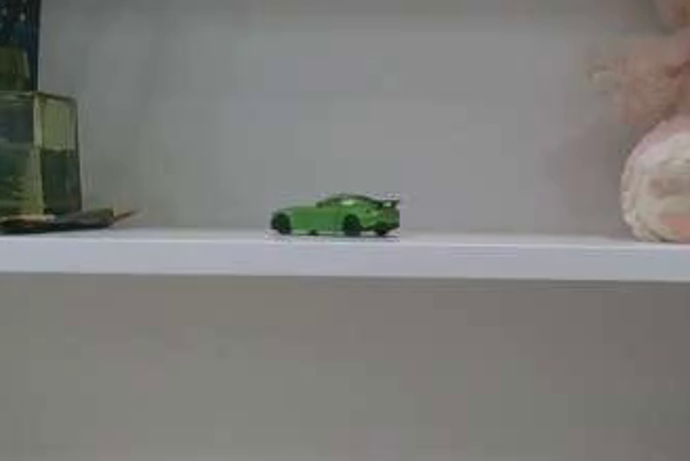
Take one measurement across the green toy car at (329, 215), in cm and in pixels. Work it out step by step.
Real span ≈ 7.7 cm
Edge pixels: (274, 215), (398, 215)
Span in the image = 398 - 274 = 124 px
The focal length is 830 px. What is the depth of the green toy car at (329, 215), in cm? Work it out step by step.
Distance = focal length · real span / span in the image = 830 · 7.7 / 124 = 51.5 cm
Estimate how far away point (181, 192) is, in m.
0.665
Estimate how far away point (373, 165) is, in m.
0.660
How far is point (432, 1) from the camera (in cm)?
63.7
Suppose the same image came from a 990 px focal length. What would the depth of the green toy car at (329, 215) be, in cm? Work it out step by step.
Distance = focal length · real span / span in the image = 990 · 7.7 / 124 = 61.5 cm
